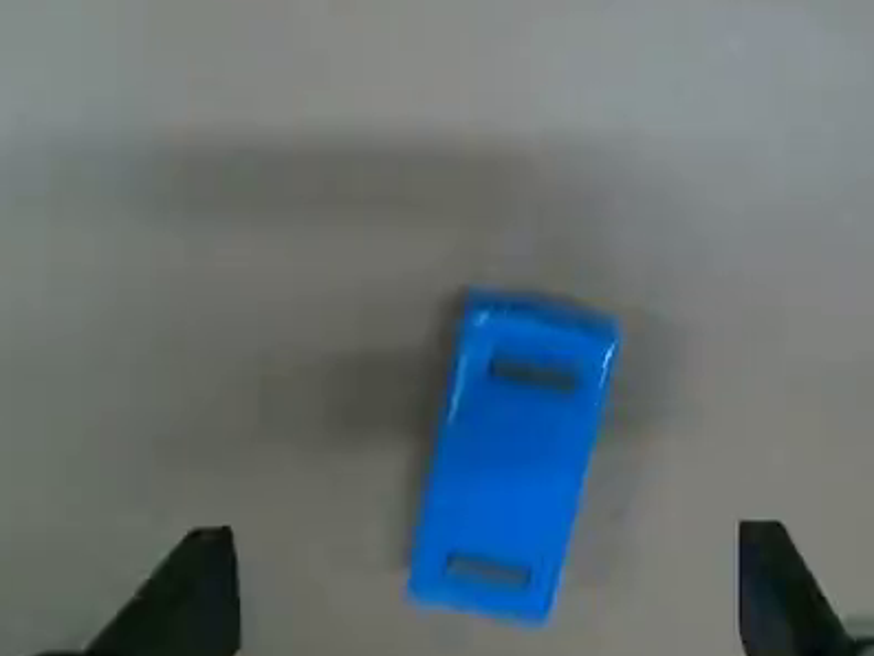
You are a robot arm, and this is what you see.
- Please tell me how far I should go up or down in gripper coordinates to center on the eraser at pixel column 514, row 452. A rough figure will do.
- You'd move 4 cm down.
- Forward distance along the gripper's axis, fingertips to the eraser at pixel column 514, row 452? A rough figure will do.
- Around 13 cm to go.
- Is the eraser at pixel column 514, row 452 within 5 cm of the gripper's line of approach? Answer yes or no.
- Yes.
